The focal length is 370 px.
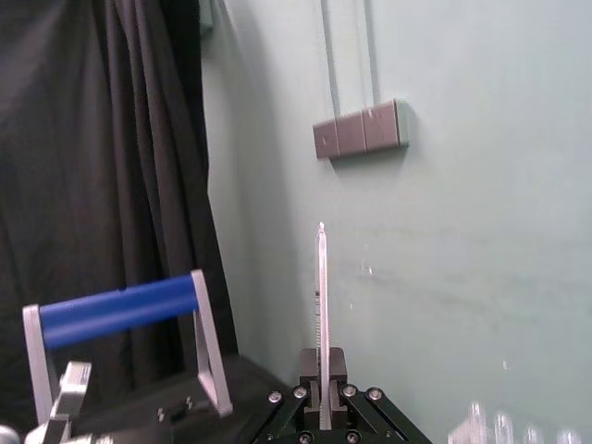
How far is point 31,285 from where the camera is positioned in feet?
3.835

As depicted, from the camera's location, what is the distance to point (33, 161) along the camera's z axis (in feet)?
3.780

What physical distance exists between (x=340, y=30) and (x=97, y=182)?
34.44 inches

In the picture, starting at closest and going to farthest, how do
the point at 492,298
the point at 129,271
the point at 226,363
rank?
the point at 492,298 < the point at 226,363 < the point at 129,271

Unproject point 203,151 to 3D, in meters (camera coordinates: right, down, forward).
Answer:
(-0.318, -0.255, 1.208)

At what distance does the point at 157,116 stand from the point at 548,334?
102.2cm

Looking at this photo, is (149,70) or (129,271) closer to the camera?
(149,70)

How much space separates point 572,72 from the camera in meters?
0.518

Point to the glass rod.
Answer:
[322, 296]

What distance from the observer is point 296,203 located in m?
1.106

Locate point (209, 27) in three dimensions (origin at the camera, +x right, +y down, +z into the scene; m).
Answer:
(-0.332, -0.741, 1.333)

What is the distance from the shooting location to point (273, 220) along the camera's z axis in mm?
1234

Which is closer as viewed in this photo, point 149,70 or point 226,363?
point 226,363

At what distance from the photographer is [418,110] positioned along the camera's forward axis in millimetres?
722

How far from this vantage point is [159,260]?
46.39 inches

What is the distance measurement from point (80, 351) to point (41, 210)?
1.538 feet

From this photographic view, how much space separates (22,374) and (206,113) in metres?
1.129

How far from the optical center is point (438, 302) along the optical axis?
2.493 feet
